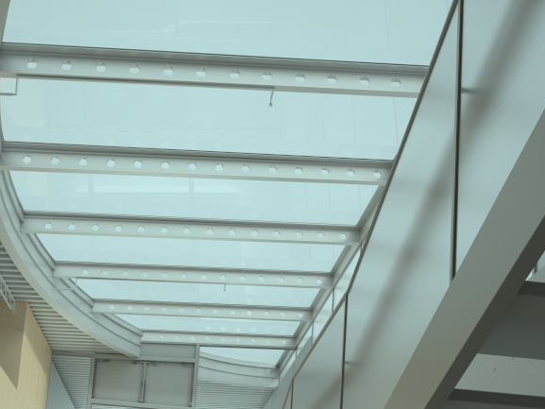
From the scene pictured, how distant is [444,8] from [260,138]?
2.46m

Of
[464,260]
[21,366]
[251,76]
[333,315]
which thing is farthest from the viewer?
[21,366]

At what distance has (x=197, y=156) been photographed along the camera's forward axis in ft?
31.5

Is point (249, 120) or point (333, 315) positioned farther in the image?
point (249, 120)

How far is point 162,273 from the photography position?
42.2ft

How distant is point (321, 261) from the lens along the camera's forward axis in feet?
41.0

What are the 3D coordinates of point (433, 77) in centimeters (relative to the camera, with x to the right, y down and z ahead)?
(53, -39, 302)

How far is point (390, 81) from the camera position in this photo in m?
8.29

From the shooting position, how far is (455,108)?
2.68 metres

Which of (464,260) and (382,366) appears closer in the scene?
(464,260)

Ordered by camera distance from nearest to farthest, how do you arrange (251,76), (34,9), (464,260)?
(464,260) < (34,9) < (251,76)

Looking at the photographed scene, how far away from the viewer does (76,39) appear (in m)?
7.76

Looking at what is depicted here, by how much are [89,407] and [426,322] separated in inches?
521

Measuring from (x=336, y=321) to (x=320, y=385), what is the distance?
412mm

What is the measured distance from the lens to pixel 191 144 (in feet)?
30.8

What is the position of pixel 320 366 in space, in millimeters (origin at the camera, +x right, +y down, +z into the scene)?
(267, 837, 4313)

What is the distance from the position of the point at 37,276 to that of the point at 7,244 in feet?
4.46

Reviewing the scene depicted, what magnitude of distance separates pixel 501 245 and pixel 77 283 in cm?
1186

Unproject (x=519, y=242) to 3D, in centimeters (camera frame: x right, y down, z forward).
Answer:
(57, 9, 196)

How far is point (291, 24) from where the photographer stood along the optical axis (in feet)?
25.2

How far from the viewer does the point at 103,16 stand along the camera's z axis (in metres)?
7.52

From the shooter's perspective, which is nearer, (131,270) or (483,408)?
(483,408)

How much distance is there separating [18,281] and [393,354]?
9753mm
